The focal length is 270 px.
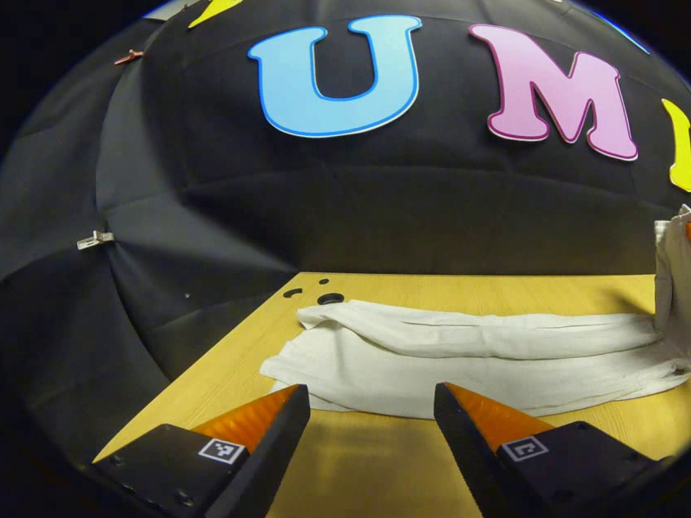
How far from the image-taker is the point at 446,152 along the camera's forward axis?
38.3cm

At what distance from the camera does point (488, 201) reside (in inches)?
16.30

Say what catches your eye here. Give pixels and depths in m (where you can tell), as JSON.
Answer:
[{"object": "wooden table", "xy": [371, 496]}, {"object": "cuffs", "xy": [319, 317], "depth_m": 0.405}, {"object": "waist", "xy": [683, 283]}]

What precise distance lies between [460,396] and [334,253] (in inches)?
19.15

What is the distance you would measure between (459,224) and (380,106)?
282 millimetres

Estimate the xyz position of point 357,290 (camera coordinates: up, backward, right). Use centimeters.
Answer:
(-7.5, -54.8, 2.5)

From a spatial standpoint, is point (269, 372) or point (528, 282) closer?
point (269, 372)

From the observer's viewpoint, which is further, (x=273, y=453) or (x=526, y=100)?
(x=526, y=100)

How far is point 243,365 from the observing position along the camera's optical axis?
1.111ft

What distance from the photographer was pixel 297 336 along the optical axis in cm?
40.0

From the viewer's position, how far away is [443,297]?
18.56 inches

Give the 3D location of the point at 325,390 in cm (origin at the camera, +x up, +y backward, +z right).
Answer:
(-17.2, -26.9, -2.7)

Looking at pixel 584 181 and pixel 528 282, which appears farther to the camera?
pixel 528 282

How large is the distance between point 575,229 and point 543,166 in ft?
0.567

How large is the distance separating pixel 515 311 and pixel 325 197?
1.403 ft

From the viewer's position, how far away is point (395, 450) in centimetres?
17.9

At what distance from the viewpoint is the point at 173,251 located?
1.823 ft

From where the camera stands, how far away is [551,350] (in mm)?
254
